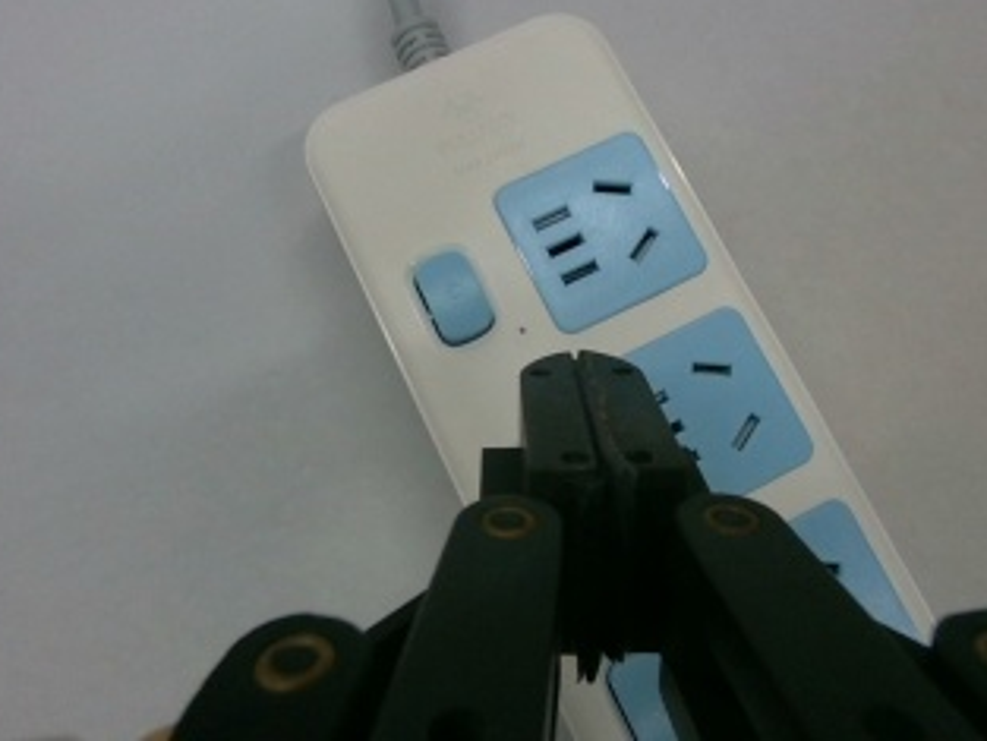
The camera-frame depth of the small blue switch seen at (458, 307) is 5.3 inches.
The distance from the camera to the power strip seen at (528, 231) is 5.5 inches.
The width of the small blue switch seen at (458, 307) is 0.5 inches.
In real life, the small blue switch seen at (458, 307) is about 0.7 inches long.
